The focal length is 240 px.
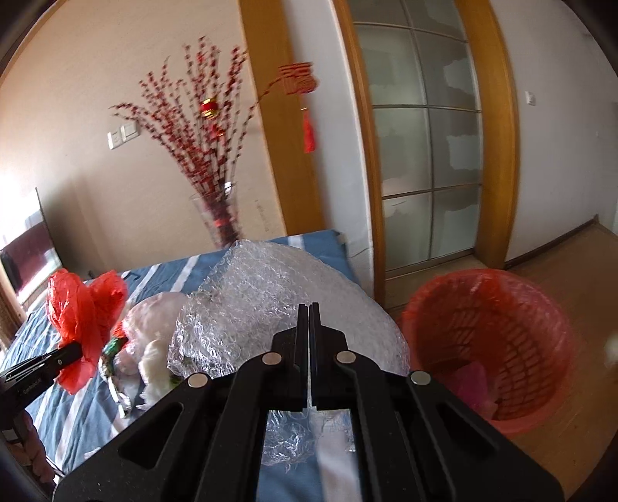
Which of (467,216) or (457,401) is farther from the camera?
(467,216)

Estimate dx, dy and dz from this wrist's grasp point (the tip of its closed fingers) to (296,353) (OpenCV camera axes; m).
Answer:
(-0.006, 0.001, -0.046)

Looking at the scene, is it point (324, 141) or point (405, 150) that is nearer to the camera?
point (324, 141)

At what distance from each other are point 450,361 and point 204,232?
3.202 feet

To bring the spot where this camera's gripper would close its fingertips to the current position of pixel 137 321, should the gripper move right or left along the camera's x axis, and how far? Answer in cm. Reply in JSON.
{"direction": "left", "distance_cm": 22.4}

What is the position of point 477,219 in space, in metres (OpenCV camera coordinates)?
(1.233, -0.229, 1.413)

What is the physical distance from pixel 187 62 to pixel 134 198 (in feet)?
2.034

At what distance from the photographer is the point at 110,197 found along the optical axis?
805mm

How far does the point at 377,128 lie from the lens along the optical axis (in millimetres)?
1091

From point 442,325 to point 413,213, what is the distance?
111.5 cm

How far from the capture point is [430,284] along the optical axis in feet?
1.097

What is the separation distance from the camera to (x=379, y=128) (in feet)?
3.577

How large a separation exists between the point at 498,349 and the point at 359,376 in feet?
1.521

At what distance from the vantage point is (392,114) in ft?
3.474

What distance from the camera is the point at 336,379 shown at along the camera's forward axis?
7.1 cm

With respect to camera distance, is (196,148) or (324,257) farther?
(196,148)

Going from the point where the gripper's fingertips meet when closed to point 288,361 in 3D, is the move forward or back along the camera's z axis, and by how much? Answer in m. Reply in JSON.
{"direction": "back", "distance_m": 0.050}

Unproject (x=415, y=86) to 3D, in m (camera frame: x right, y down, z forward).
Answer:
(0.585, -0.903, 0.980)

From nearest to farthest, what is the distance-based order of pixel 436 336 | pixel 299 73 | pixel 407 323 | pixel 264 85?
1. pixel 407 323
2. pixel 299 73
3. pixel 436 336
4. pixel 264 85

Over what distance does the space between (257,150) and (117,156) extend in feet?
2.140

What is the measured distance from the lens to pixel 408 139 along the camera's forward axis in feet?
3.698

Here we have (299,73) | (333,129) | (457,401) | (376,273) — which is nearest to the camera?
(457,401)

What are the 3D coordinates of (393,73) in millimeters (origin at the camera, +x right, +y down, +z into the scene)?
(453, -942, 942)

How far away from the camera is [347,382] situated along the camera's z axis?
70 mm

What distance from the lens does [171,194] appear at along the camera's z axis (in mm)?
858

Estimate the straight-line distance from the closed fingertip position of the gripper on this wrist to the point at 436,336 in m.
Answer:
0.358

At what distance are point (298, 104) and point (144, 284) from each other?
2.480 ft
